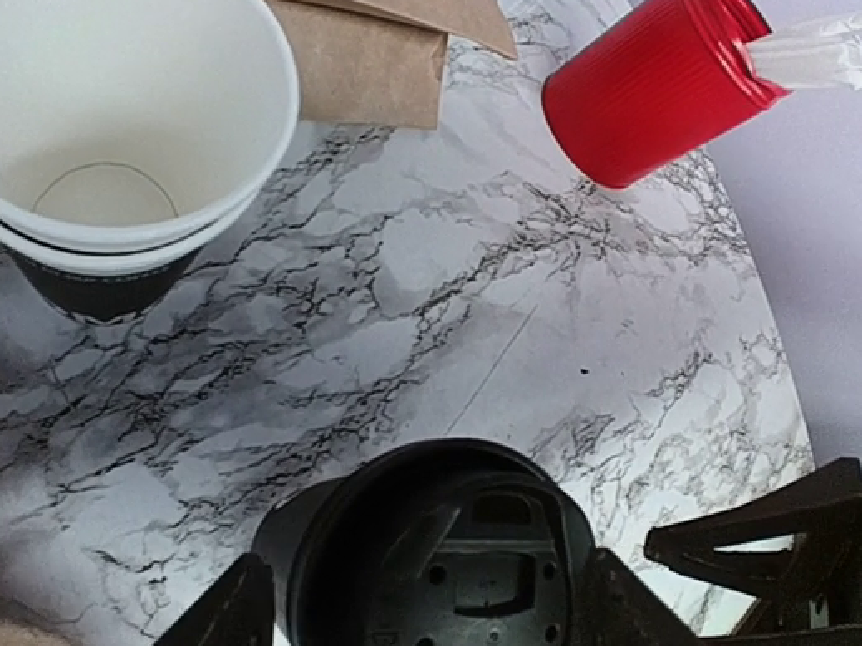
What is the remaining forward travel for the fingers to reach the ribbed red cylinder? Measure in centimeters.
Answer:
26.9 cm forward.
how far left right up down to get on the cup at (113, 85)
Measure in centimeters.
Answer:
The move is 10.0 cm to the left and 8.2 cm up.
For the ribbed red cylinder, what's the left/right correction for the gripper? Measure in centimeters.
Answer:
15.0 cm to the right, approximately.
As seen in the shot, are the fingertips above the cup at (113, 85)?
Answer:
No.
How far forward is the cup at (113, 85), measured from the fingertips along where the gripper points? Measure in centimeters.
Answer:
Roughly 10.5 cm ahead of the tips.
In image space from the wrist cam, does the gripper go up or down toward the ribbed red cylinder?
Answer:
Should be up.
